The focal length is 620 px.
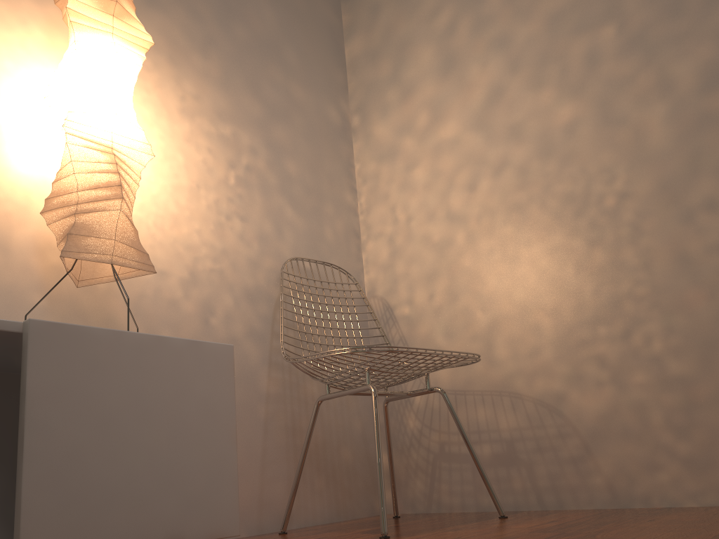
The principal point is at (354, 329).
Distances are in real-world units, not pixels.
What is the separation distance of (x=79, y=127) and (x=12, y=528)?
2.86ft

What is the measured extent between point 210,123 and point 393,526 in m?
1.39

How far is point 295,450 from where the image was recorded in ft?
6.60

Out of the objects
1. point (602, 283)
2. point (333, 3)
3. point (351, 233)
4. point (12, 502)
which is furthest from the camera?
point (333, 3)

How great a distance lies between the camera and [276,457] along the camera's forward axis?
194 cm

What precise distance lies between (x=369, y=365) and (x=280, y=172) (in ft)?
2.95

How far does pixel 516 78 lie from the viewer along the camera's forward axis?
2140 mm

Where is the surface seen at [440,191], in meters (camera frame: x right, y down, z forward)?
(0.32, -0.51, 2.29)

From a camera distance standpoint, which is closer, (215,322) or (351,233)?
(215,322)

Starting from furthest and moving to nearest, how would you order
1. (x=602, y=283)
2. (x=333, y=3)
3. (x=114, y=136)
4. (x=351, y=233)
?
1. (x=333, y=3)
2. (x=351, y=233)
3. (x=602, y=283)
4. (x=114, y=136)

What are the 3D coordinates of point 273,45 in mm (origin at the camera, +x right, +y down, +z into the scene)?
(-309, -1081, 2354)

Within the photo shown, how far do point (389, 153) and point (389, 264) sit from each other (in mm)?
457

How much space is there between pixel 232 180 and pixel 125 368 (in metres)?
1.08

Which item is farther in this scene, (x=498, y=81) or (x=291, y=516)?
(x=498, y=81)

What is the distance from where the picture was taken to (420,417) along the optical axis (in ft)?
7.31

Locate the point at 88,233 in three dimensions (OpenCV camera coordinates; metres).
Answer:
(-0.58, -0.21, 1.34)

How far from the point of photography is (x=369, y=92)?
259 cm

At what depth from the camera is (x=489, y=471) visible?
2026 millimetres

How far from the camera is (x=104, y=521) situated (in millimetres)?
1035

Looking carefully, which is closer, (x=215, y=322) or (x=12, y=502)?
(x=12, y=502)

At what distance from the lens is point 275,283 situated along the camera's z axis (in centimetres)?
210

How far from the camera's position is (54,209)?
1.38 metres

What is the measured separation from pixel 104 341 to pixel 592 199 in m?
1.49
